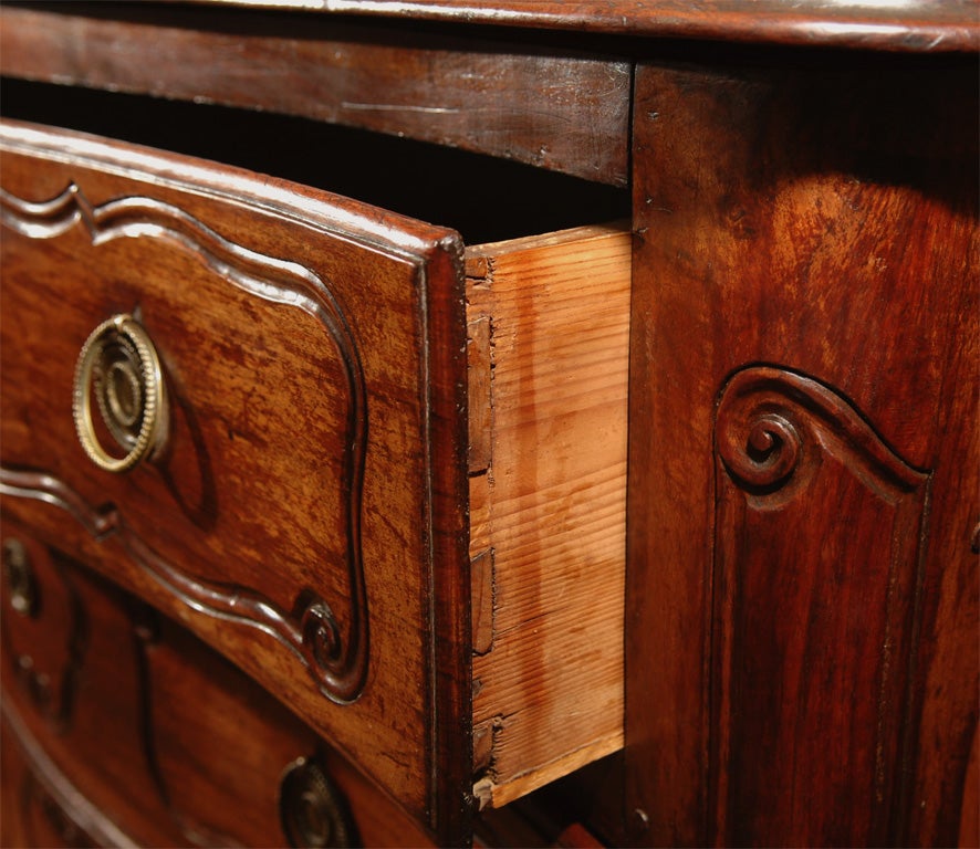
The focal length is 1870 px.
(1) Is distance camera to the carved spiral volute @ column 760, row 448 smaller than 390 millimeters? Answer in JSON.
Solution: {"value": false}
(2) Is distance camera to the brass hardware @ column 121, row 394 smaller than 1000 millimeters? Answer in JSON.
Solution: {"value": true}
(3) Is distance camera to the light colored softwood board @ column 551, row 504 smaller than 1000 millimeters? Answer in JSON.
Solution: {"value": true}
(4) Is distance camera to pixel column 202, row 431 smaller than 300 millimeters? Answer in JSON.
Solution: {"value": false}
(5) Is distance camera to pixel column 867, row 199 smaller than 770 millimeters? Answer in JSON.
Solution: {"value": true}
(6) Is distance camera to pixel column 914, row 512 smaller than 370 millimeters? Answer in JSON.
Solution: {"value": false}
